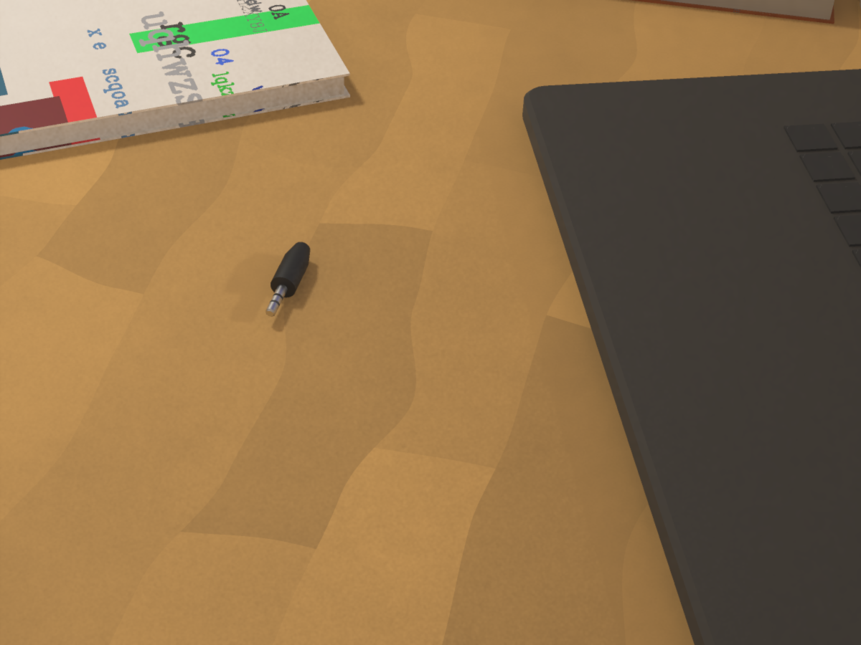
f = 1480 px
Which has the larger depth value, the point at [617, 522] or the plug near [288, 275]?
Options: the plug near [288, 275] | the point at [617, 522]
the plug near [288, 275]
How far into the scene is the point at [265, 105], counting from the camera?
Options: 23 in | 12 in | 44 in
23 in
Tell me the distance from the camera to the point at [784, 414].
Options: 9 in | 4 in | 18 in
18 in
